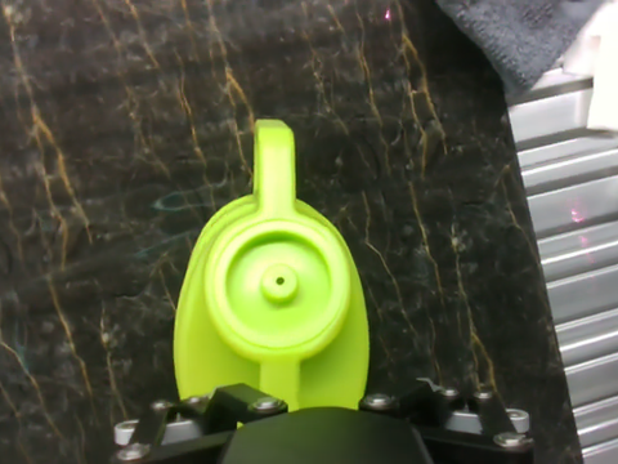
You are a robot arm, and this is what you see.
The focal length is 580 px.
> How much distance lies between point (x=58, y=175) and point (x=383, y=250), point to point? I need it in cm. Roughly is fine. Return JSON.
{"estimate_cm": 26}
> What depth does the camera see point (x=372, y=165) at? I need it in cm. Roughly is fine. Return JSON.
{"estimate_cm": 48}
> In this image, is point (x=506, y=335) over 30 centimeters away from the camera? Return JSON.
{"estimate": true}
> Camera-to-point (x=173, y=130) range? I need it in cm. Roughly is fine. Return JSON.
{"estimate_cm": 46}
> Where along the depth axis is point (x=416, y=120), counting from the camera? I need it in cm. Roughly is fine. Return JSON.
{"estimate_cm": 48}
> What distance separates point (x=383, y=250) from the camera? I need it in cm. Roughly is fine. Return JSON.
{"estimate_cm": 49}
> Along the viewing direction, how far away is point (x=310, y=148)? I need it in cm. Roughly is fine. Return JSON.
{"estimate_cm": 47}
